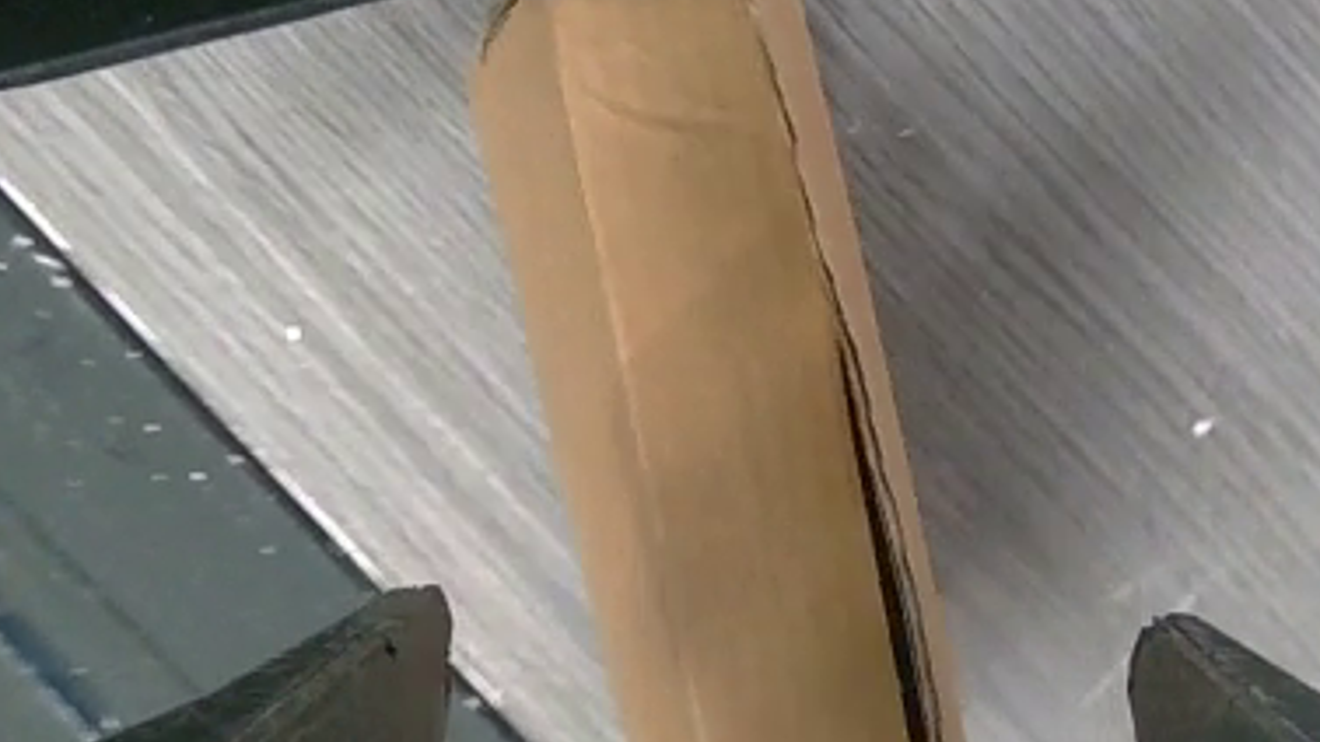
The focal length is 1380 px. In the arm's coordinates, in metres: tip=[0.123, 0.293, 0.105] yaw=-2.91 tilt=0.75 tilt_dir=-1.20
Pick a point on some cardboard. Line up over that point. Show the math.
Cardboard: pixel (652, 120)
Spot straight below the gripper: (799, 609)
Error right in the picture ≈ -0.017 m
Error up in the picture ≈ 0.055 m
Picture right, in the arm's axes = (cos(yaw), sin(yaw)) = (cos(-2.91), sin(-2.91)) = (-0.973, -0.230)
Picture up, in the arm's axes = (-sin(yaw), cos(yaw)) = (0.230, -0.973)
Move = error right × picture right + error up × picture up = -0.017 × (-0.973, -0.230) + 0.055 × (0.230, -0.973) = (0.029, -0.050) m
New position = tip + move = (0.123, 0.293) + (0.029, -0.050) = (0.152, 0.243) m
Length of the move = √(0.029² + (-0.050)²) = 0.058 m
Lined up already (within 0.02 m)? 0.058 ≥ 0.02, so no
